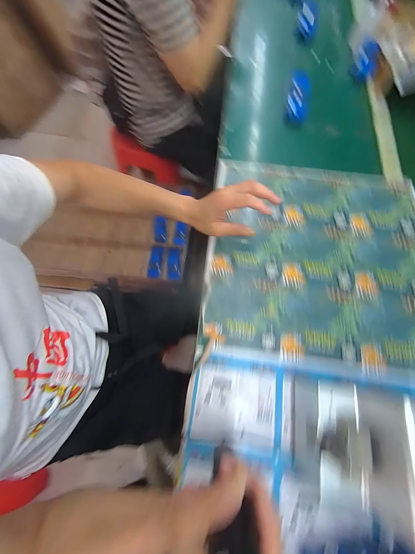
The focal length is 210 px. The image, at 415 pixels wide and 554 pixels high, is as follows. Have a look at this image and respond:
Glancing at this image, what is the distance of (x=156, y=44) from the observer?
52.8cm

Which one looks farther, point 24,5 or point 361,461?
point 24,5

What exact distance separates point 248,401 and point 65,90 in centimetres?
235.2

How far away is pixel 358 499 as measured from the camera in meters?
0.24

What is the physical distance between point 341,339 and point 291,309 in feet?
0.33

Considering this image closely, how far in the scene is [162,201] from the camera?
39.7 cm

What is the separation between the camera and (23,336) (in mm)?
282

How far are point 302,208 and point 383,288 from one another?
0.759 ft

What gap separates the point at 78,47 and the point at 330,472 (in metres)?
1.50

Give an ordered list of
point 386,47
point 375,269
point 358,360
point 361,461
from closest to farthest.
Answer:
point 361,461 → point 358,360 → point 375,269 → point 386,47

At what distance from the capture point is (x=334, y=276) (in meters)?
0.42

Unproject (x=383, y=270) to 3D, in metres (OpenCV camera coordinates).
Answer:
(0.355, -0.012, 0.426)

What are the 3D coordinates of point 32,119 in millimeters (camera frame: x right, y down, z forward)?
(-1317, -1178, 1596)

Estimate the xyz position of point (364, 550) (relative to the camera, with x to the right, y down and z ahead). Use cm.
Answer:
(20.7, 36.1, 26.8)

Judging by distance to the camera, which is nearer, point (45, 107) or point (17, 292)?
point (17, 292)

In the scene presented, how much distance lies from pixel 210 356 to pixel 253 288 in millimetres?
154

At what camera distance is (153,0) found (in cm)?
46.7

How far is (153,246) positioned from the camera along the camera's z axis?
33.71 inches

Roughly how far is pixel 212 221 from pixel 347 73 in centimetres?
73.8

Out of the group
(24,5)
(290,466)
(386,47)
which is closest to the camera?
(290,466)

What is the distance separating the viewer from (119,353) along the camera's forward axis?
48.1 cm

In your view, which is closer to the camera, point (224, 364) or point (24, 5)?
point (224, 364)

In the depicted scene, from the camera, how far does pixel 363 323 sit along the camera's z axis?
1.303 ft
